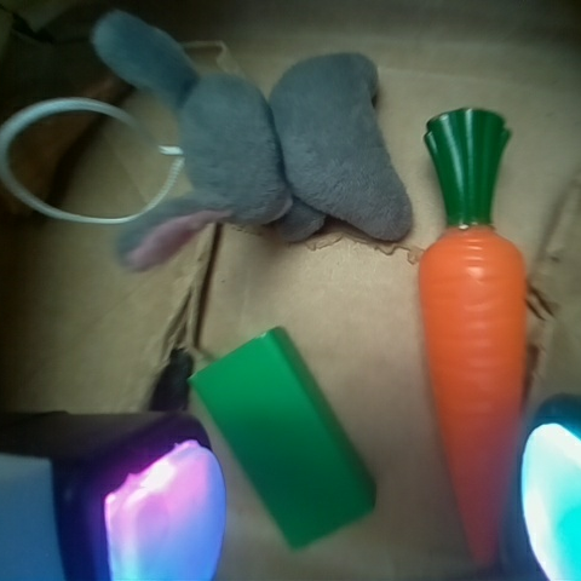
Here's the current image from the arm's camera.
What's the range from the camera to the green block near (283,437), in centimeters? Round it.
11
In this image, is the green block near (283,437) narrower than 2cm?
No
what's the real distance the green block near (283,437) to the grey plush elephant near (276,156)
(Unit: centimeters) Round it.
8
